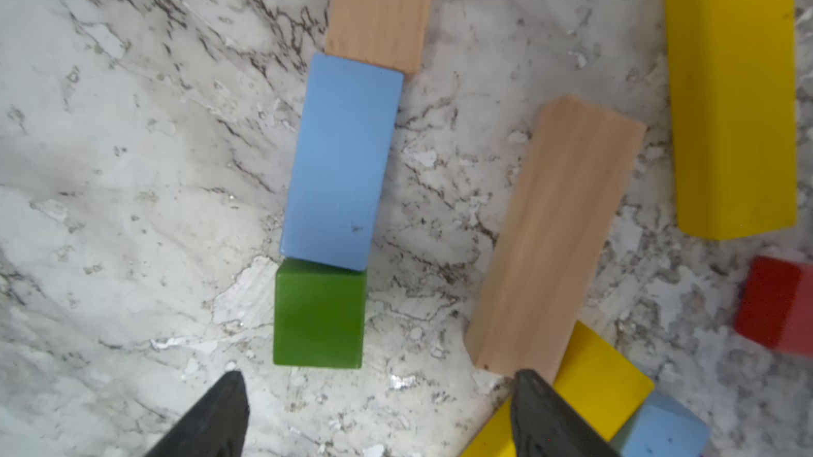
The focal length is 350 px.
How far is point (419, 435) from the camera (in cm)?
13.7
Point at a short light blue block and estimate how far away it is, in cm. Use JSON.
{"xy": [352, 90], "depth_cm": 10.6}
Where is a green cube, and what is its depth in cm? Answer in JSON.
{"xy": [321, 294], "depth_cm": 11.3}
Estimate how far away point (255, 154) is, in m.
0.122
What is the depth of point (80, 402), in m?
0.131
